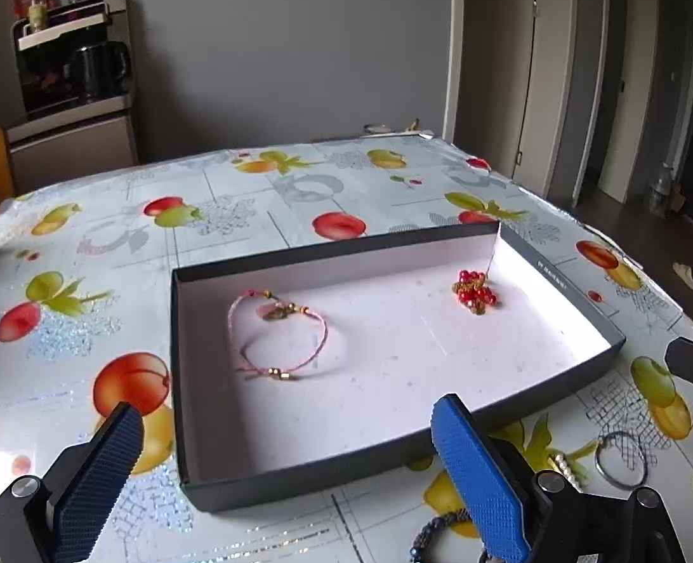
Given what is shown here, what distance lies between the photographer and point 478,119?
2.100m

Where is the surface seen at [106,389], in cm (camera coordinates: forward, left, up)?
(22.0, 16.0, -7.3)

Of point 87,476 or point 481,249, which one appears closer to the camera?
point 87,476

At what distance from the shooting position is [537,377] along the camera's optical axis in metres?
0.251

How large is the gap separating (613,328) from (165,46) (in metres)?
1.404

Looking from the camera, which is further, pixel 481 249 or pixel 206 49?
pixel 206 49

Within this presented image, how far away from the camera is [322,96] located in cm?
139.3

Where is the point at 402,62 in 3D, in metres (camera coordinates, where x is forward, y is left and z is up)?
(1.428, -0.256, 0.899)

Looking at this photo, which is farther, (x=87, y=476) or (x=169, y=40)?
(x=169, y=40)

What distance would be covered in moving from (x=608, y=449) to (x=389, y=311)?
0.196 meters

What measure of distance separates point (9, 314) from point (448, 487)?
0.386 metres

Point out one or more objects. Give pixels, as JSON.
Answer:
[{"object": "pink cord bracelet", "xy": [279, 332]}, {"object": "dark beaded bracelet", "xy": [447, 551]}, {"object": "grey hoop", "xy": [622, 459]}, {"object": "dark tray", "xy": [186, 386]}]

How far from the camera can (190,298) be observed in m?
0.274

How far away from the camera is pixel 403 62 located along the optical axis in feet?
4.692

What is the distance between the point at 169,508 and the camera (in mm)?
164

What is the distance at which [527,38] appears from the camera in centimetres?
183.9

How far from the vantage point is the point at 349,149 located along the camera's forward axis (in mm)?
614

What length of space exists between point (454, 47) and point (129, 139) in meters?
1.364
